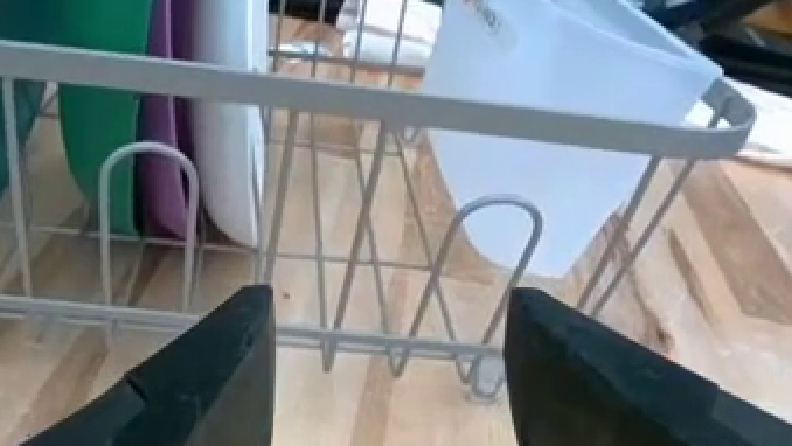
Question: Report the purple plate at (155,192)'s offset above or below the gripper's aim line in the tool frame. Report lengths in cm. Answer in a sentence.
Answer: The up/down move of the end effector in its own frame that lines it up with the purple plate at (155,192) is 4.8 centimeters down.

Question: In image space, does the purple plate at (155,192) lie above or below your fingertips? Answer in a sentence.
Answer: In the picture, the purple plate at (155,192) is above the fingertips.

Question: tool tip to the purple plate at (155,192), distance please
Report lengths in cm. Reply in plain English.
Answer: Straight-line range from the fingertips to the purple plate at (155,192): 20.4 centimeters.

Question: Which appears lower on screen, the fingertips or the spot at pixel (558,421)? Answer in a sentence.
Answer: In the shot, the spot at pixel (558,421) appears lower than the fingertips.

